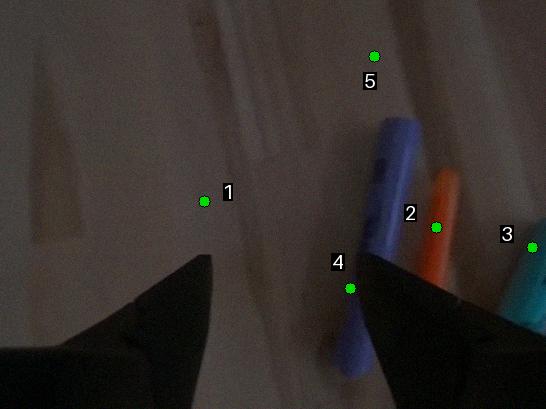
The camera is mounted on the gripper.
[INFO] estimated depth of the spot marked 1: 193 millimeters
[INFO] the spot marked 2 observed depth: 179 millimeters
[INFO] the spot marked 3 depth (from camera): 173 millimeters
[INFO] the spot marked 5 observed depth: 195 millimeters
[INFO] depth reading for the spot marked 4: 183 millimeters
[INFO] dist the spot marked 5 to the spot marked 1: 118 millimeters
